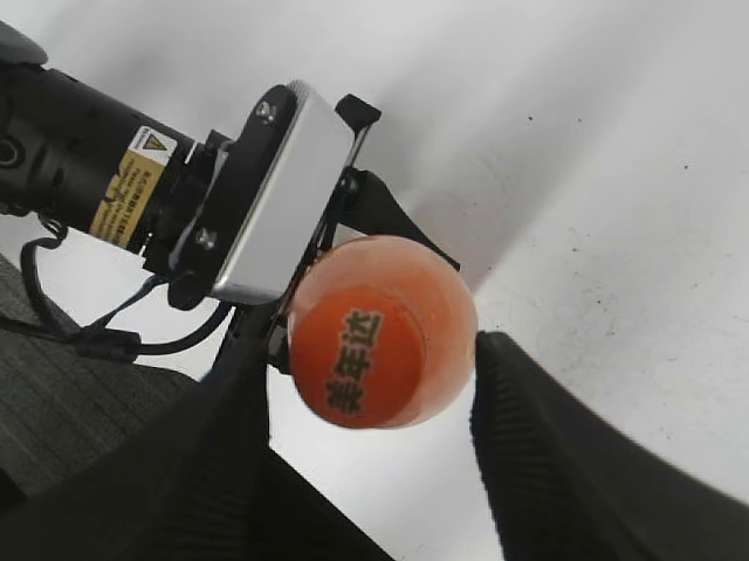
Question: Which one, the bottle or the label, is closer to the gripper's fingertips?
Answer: bottle

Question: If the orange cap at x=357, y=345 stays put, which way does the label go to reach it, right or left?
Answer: right

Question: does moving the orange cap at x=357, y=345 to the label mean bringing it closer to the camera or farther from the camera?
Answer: farther

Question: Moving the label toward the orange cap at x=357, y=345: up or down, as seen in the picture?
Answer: down

